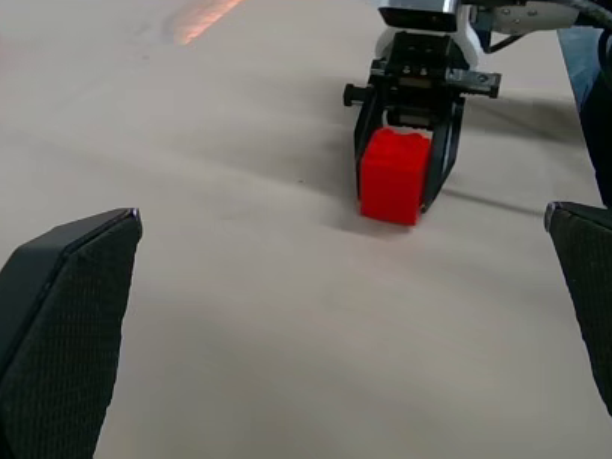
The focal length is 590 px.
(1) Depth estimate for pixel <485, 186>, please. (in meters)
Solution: Around 0.364 meters.
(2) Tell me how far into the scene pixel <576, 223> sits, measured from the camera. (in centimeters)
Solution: 9.4 centimeters or so.
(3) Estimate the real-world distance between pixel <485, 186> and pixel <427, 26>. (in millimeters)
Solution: Around 107 millimeters.
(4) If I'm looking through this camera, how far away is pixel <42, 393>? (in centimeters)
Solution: 6.6 centimeters, roughly.
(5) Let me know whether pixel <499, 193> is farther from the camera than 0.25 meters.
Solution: Yes.
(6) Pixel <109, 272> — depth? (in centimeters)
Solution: I'd say 8.7 centimeters.
